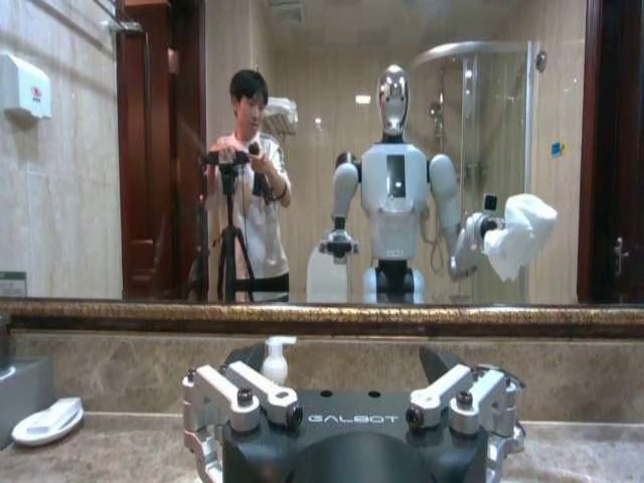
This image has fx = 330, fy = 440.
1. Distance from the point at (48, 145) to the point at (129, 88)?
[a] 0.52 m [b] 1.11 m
b
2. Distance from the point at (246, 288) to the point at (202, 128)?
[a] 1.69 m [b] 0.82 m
b
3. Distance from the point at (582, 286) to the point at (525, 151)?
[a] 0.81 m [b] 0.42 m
a
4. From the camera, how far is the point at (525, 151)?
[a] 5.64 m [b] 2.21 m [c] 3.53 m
b
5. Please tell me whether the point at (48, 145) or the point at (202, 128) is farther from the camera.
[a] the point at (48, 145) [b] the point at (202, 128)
b
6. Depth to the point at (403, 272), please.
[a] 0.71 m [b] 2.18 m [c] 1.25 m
c
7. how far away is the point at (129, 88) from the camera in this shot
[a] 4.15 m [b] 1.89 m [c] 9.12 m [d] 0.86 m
b
